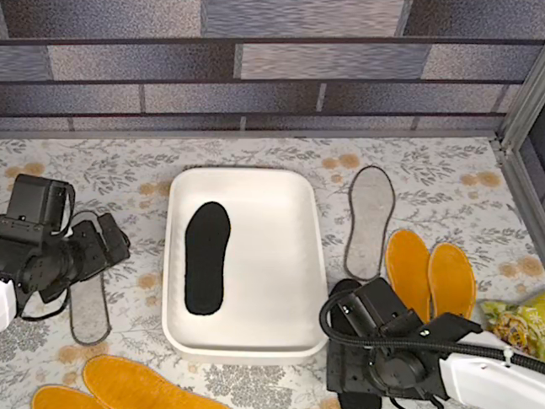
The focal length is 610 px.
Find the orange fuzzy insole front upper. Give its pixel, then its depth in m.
(123, 387), 0.901 m
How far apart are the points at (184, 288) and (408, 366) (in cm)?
43.4
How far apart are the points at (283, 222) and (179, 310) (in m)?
0.253
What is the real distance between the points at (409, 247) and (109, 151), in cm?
59.1
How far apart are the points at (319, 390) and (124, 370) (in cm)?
29.3
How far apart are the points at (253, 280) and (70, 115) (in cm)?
51.3
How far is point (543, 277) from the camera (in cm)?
103.5
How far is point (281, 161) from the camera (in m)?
1.198
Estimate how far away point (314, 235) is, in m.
1.001
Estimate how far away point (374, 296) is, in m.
0.708
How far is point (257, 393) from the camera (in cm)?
90.2
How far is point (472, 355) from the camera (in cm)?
59.6
